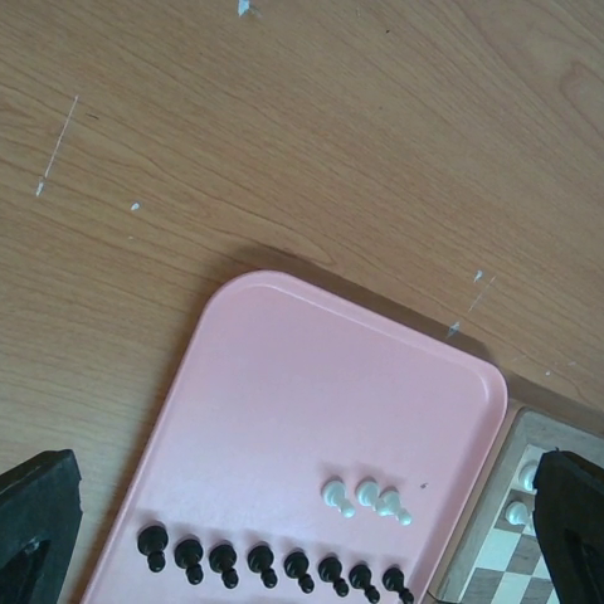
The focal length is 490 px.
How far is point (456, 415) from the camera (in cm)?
32.9
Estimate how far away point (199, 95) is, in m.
0.23
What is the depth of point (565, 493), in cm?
8.3
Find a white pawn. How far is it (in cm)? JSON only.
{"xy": [335, 493], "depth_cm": 29.6}
